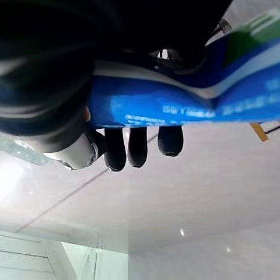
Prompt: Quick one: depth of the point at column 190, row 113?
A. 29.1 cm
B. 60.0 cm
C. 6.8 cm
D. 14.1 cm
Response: C.

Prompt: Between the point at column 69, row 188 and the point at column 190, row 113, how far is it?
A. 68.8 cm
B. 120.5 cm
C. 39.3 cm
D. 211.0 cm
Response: A.

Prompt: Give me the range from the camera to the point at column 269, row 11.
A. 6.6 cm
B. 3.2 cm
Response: A.

